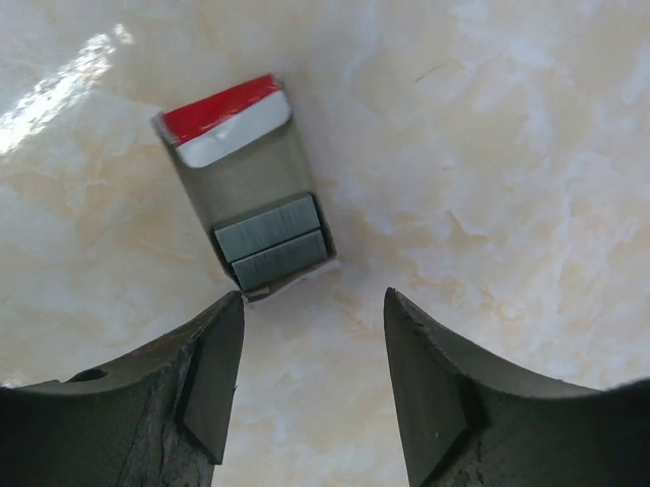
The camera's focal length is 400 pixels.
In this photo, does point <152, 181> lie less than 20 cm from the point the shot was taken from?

Yep.

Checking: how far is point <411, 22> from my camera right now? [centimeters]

About 13.8 cm.

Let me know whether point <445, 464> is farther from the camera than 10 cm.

Nope.

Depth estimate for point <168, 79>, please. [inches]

About 4.8 in.

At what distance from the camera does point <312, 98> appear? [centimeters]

About 13.6 cm.

